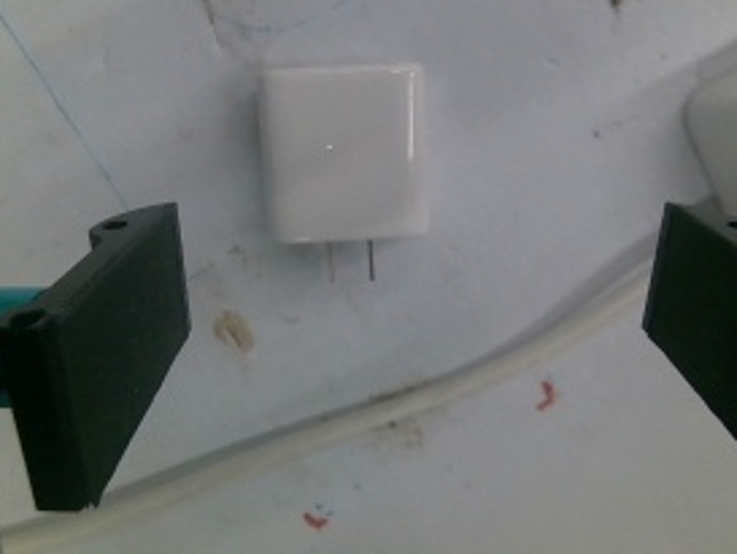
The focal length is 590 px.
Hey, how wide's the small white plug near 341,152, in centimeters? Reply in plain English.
The breadth of the small white plug near 341,152 is about 4.8 centimeters.
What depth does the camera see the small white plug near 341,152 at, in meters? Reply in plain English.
The camera sees the small white plug near 341,152 at a depth of 0.173 meters.
